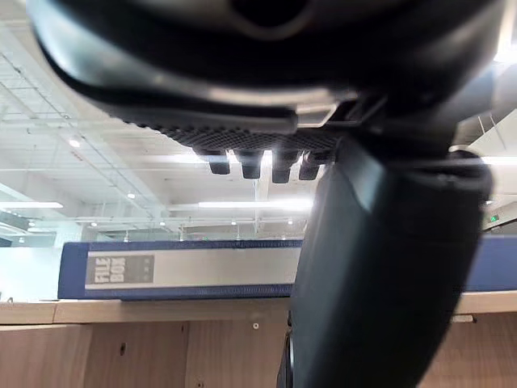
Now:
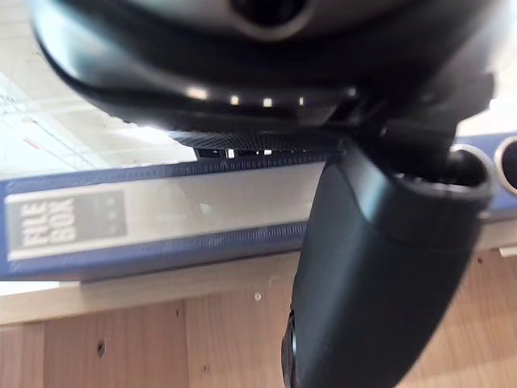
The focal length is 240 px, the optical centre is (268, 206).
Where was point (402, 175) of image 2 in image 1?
on the gripper
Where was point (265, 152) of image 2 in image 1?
[260, 239]
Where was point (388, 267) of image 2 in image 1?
on the gripper
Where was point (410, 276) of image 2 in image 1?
on the gripper
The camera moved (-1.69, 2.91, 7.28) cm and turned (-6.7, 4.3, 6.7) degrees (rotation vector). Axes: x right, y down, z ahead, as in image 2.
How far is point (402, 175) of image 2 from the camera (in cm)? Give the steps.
Same point in image 1: it moves with the camera, so can't triangulate
Depth by eye ≈ 4.5 cm
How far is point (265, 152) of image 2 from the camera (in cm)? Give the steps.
Same point in image 1: (260, 239)
Lens distortion: small
Without the rotation = (260, 239) rotated by (6.7, -4.3, -6.7) degrees = (244, 213)
Shift in y = 213 − 152 = 61 px
Pixels from centre = 213 − 206 = 7 px
Depth = (focal length × move down − pixels from centre × move ahead) ÷ shift = (240 × 2.91 − 7 × 7.28) ÷ 61 = (698.4 − 50.96) ÷ 61 = 647.44 ÷ 61 = 10.6 cm
